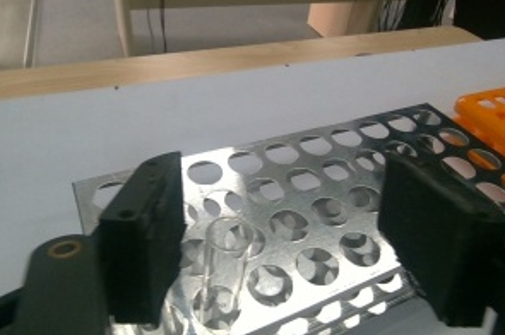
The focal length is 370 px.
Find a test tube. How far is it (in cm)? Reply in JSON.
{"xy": [230, 233], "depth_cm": 16.6}
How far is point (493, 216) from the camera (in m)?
0.070
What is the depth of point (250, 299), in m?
0.146
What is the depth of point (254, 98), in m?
0.390
